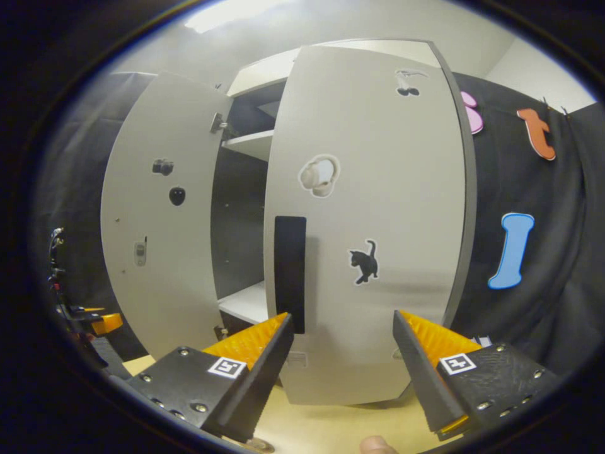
Input: In terms of distance to the camera, which is greater: point x=451, y=344 or point x=498, y=251? Answer in a sentence.
Output: From the camera's viewpoint, the farther of point x=451, y=344 and point x=498, y=251 is point x=498, y=251.
Input: In terms of distance to the camera, which is greater: point x=232, y=326 or point x=260, y=93? Answer in a sentence.
Output: From the camera's viewpoint, the farther of point x=232, y=326 and point x=260, y=93 is point x=232, y=326.
Input: Looking at this photo, what's the depth of point x=242, y=181? Answer in a sentence.
Output: From the viewpoint of this photo, point x=242, y=181 is 53.5 cm away.
Input: What's the camera's distance to point x=247, y=186? Answer in a sentence.
Output: Point x=247, y=186 sits 55.6 cm from the camera.
